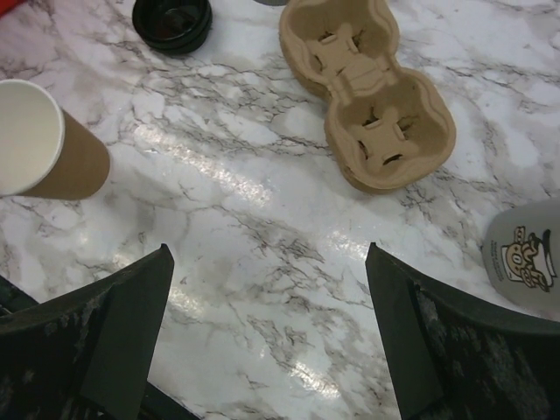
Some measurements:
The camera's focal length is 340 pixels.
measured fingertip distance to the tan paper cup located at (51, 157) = 0.197 m
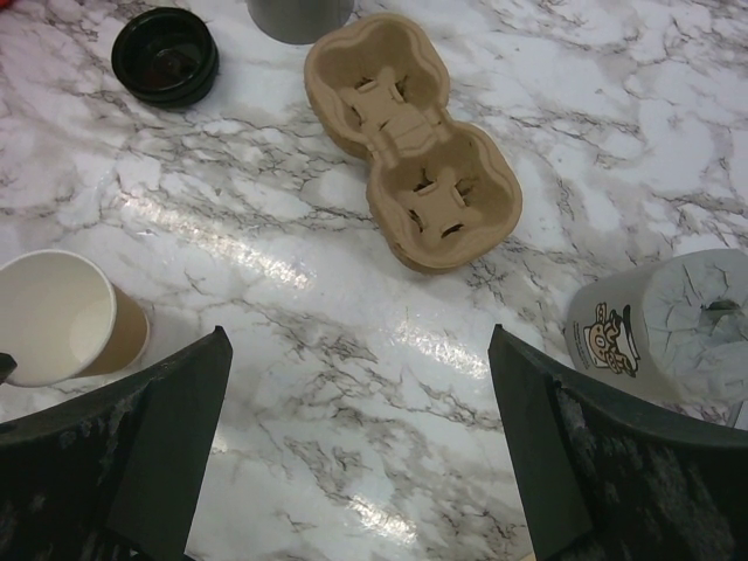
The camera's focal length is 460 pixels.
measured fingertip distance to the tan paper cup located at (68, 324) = 0.283 m
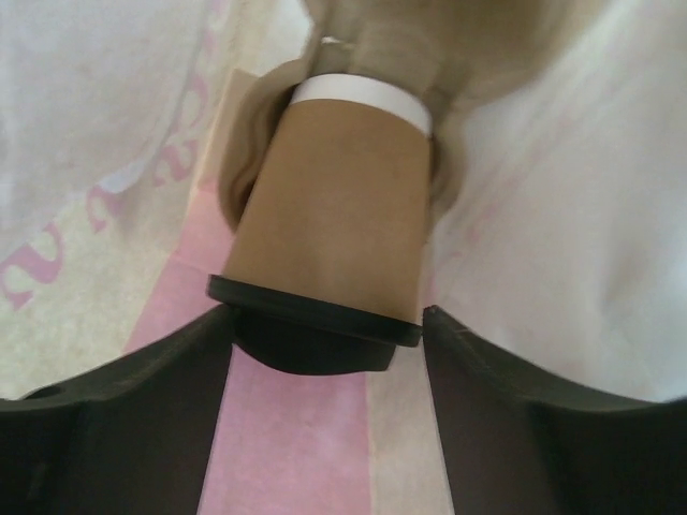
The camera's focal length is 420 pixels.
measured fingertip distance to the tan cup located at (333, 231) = 0.030 m
